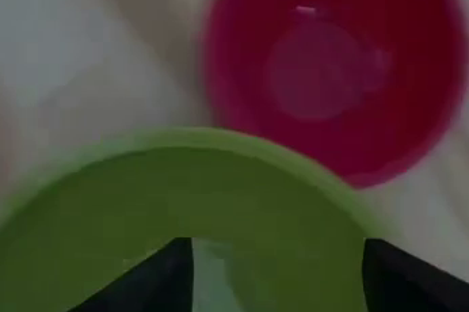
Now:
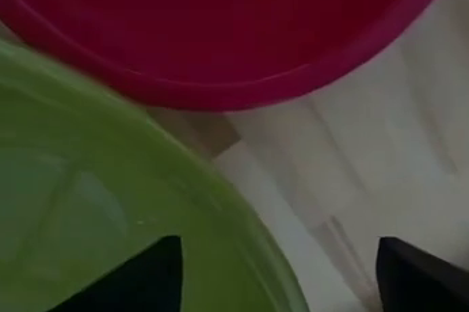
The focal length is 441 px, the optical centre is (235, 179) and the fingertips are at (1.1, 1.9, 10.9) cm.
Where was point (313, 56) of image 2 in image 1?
[401, 153]
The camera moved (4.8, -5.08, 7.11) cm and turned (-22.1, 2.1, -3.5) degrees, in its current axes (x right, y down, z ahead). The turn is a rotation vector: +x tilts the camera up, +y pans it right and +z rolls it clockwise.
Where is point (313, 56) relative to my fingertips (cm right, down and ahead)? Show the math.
Same point in image 1: (401, 153)
Lens distortion: small
Corrected for the turn = (401, 153) rotated by (22.1, -2.1, 3.5) degrees = (405, -18)
Parallax in x = 405 - 313 = 92 px
Pixels from centre = 405 - 235 = 170 px
Depth = (focal length * move right - pixels from centre * move ahead) / parallax = (441 * 4.8 - 170 * 7.11) / 92 = (2116.8 - 1208.7) / 92 = 908.1 / 92 = 9.9 cm
Right of the camera = (x - centre x) * depth / focal length = (313 - 235) * 9.9 / 441 = 1.8 cm
Down from the camera = (y - centre y) * depth / focal length = (56 - 179) * 9.9 / 441 = -2.8 cm
Offset = (right, down, depth) - fingertips = (1.8, -2.8, 9.9) - (1.1, 1.9, 10.9) = (0.7, -4.7, -1.0) cm
Would closing now pinch that exact spot? no
